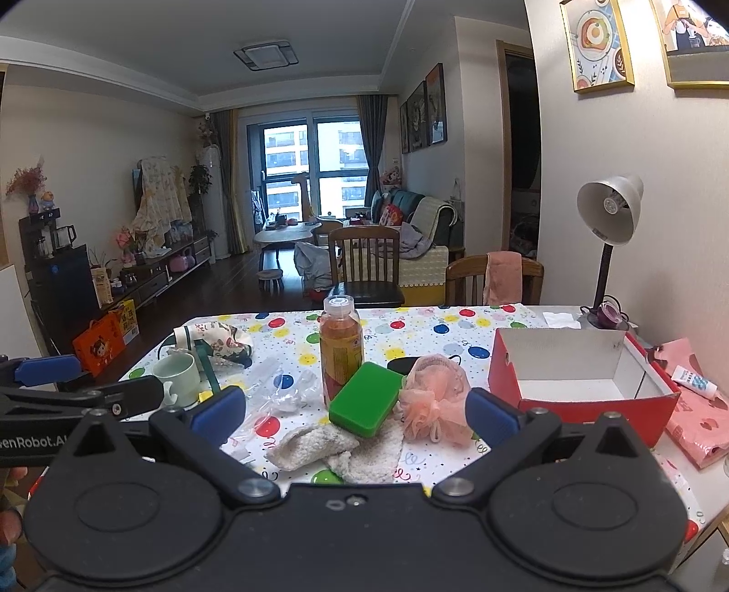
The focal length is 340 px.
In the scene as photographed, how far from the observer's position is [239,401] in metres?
0.126

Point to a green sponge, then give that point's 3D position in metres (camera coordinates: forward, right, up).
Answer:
(365, 400), at (0.456, 0.010, -0.122)

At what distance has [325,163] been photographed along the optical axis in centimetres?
493.0

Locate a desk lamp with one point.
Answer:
[608, 237]

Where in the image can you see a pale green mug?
[178, 371]

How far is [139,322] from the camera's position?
277.3 centimetres

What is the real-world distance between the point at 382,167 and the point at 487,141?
3.024 metres

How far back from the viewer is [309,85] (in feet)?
12.505

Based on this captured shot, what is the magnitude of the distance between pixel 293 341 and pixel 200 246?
4.107 metres

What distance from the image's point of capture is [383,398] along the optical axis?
458 millimetres

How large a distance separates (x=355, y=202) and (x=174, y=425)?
5.338 m

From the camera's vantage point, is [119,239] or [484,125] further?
[119,239]

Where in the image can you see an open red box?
(579, 378)

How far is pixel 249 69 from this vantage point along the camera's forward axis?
10.610 ft

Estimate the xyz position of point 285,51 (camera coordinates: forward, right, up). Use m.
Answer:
(2.727, -0.760, 2.719)

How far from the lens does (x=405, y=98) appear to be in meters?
3.701

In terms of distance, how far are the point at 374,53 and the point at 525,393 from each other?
395.2cm

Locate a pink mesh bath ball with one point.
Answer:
(435,399)

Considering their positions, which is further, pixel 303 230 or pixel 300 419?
pixel 303 230

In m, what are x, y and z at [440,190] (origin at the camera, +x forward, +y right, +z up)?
(2.795, 0.726, 1.058)

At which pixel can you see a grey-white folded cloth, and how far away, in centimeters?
(340, 449), 43.0 centimeters

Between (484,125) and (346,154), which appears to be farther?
(346,154)

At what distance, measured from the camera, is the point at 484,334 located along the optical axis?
30.24 inches
